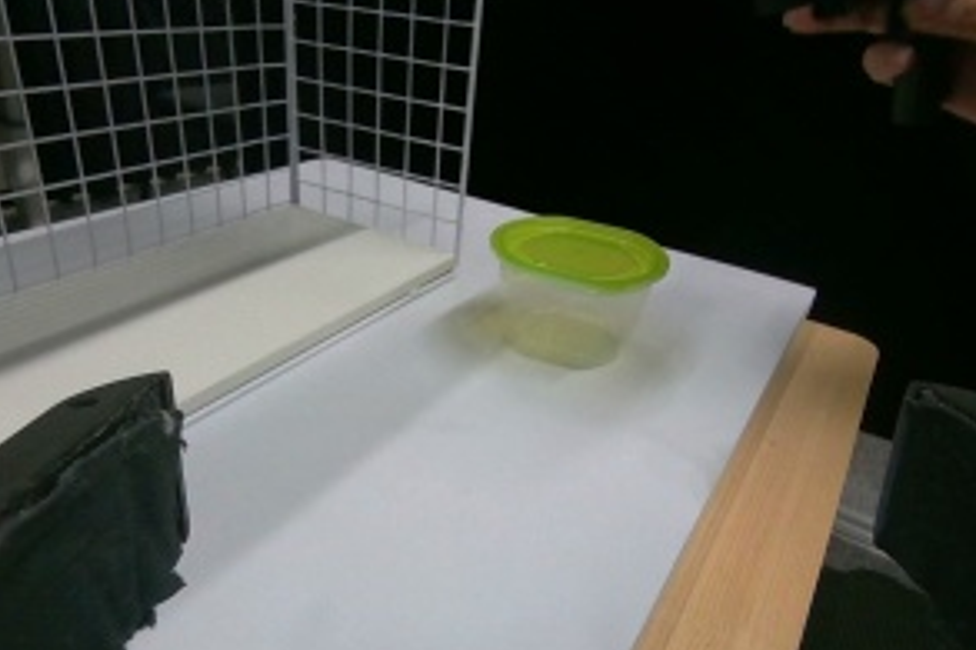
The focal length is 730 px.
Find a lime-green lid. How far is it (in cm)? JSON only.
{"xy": [597, 255], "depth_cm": 44.1}
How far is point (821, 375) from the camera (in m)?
0.490
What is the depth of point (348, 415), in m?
0.363
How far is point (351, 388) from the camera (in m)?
0.385
